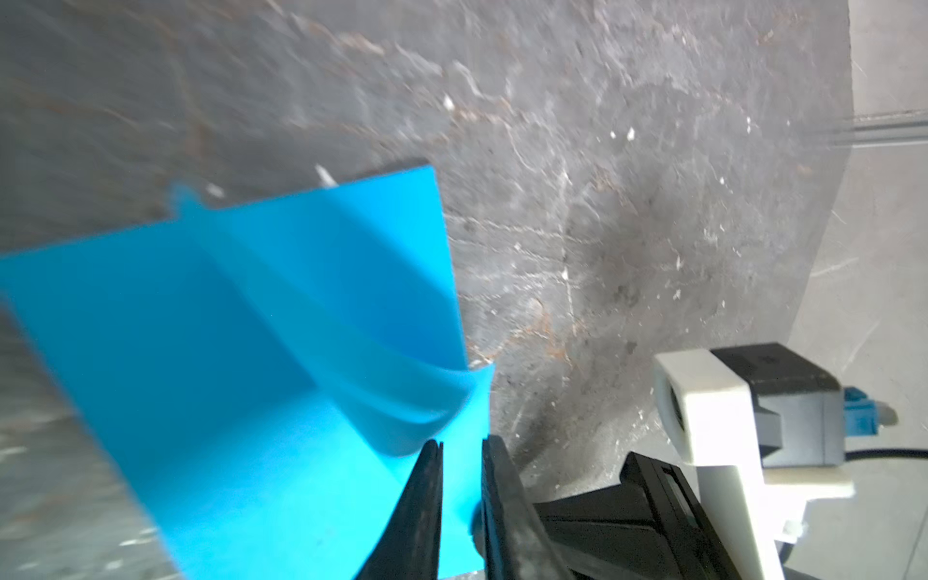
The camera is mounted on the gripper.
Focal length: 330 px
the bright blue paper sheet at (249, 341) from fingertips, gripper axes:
57 millimeters to the left; 33 millimeters up; 10 millimeters forward
